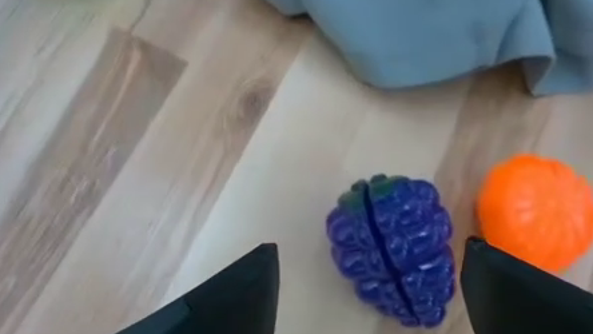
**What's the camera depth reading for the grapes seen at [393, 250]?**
Depth: 15.3 centimeters.

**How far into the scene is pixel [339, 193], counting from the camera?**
It's roughly 19.9 centimeters from the lens.

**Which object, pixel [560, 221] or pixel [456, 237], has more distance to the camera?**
Pixel [456, 237] is further.

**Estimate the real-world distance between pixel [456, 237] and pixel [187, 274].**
Straight line: 12.2 centimeters.

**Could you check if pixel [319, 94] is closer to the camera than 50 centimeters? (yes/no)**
Yes.

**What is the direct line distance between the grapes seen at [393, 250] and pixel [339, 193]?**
Estimated: 5.2 centimeters.

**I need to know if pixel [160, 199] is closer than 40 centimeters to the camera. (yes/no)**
Yes.

